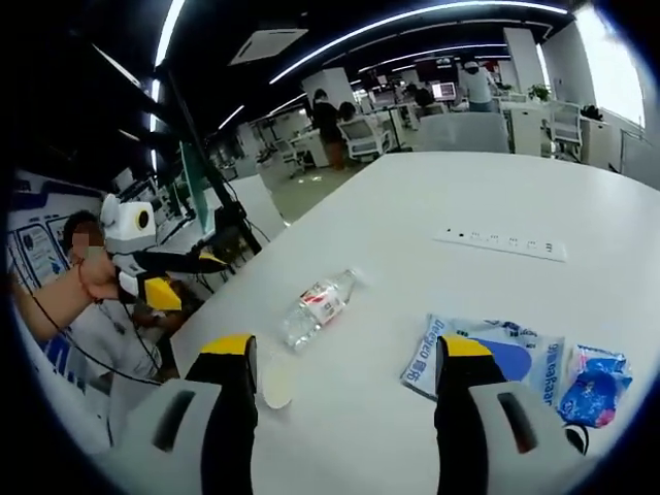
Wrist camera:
Does the width of the bottle exceed 4 inches? Yes or no?
Answer:
No.
Estimate the distance between the camera and the bottle. Give it in inches. Round it.
Answer:
13 inches.
